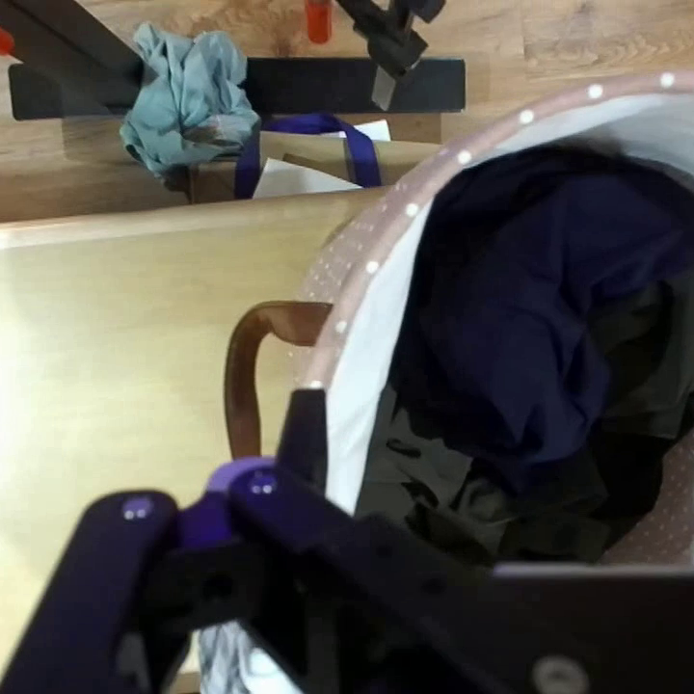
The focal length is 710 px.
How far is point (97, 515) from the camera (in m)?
0.106
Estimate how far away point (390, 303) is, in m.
0.304
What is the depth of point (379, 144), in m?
0.929
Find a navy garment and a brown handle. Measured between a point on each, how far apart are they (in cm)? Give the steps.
Navy garment: pixel (563, 227), depth: about 41.2 cm
Brown handle: pixel (293, 319), depth: about 31.5 cm
Difference in the image plane: about 15.5 cm
Depth difference = 41.2 - 31.5 = 9.7 cm
Total distance = sqrt(difference in the image plane^2 + depth difference^2) = sqrt(15.5^2 + 9.7^2) = 18.3 cm
